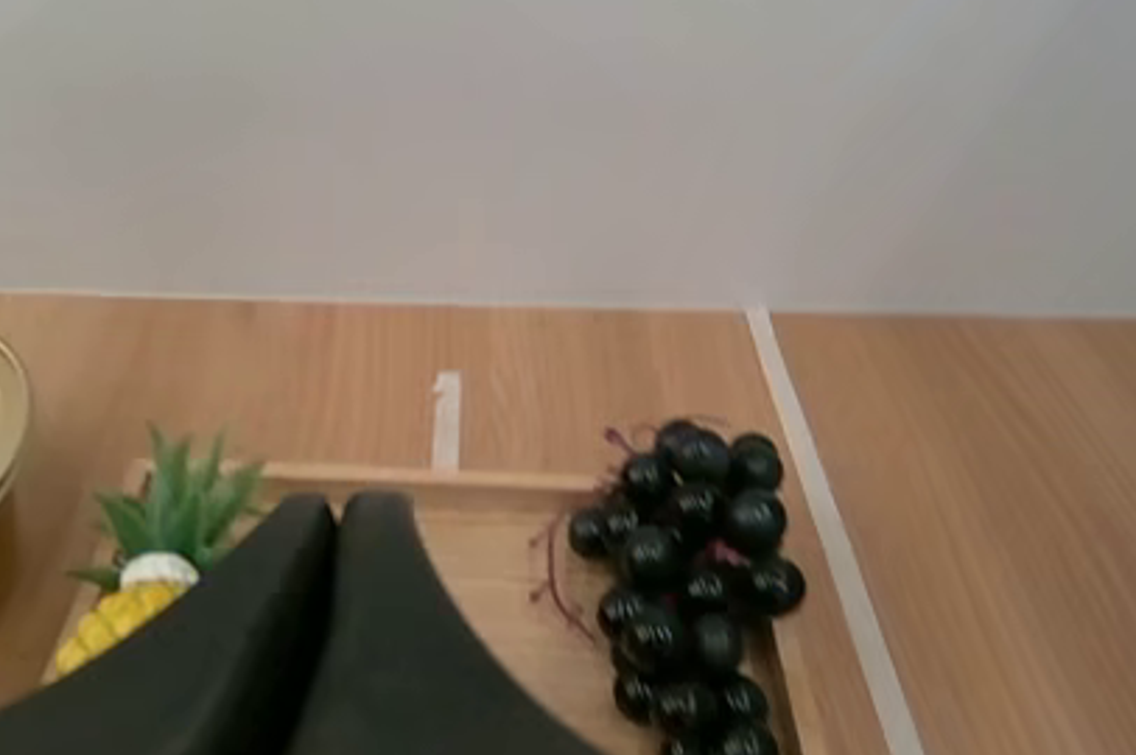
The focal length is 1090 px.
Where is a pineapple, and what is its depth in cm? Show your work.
Pixel: (169, 529)
Edge pixels: (57, 651), (222, 443)
Size in pixels = √((222 - 57)² + (651 - 443)²) = 265 px
Actual size ≈ 9.0 cm
Distance = focal length · actual size / size in pixels = 1090 · 9.0 / 265 = 37.0 cm
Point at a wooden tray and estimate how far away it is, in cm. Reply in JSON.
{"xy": [488, 521], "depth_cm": 44.7}
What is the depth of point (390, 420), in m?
0.513
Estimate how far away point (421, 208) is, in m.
0.559
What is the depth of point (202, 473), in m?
0.398
